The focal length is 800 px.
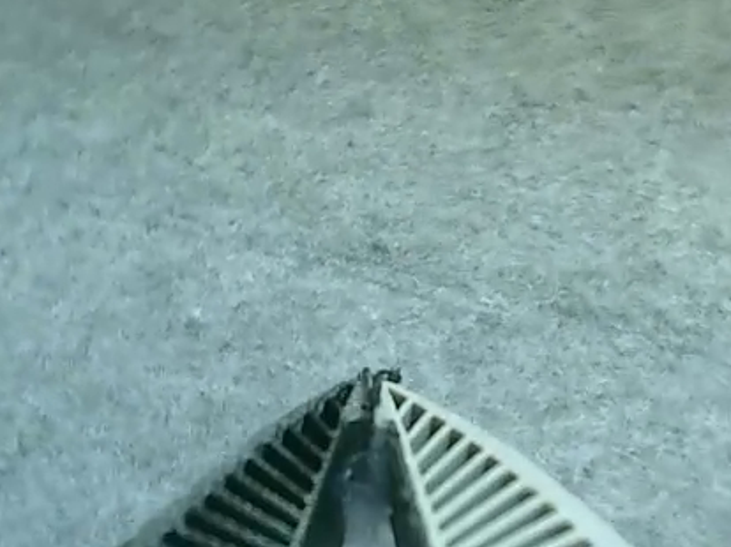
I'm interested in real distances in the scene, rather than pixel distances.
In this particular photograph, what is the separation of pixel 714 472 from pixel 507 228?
0.314ft

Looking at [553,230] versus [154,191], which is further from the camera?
[154,191]

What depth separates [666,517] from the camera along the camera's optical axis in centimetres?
18.8

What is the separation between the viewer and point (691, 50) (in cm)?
28.0

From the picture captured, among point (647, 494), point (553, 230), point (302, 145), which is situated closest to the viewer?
point (647, 494)

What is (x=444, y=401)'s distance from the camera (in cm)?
22.0

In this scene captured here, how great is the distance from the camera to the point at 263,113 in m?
0.311

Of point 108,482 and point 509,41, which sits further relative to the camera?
point 509,41

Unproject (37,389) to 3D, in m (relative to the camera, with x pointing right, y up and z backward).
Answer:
(-0.102, -0.036, -0.258)

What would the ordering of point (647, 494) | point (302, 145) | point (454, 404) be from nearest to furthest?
point (647, 494), point (454, 404), point (302, 145)

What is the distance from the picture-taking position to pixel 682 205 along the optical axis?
0.240 metres

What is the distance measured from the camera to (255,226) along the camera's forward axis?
27.7 cm

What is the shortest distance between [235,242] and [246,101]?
0.236 feet

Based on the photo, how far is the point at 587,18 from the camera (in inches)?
11.92

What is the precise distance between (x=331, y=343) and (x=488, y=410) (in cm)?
5.3

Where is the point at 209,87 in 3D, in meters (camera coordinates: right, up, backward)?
(-0.063, 0.076, -0.329)

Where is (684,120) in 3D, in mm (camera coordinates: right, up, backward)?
(107, 51, -261)

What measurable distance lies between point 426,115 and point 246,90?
0.078 meters

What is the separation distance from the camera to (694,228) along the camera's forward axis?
0.234 meters

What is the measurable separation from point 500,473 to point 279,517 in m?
0.029

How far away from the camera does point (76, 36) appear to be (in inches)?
14.61

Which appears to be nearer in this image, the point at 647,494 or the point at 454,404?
the point at 647,494

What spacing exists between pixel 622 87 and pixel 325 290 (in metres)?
0.128
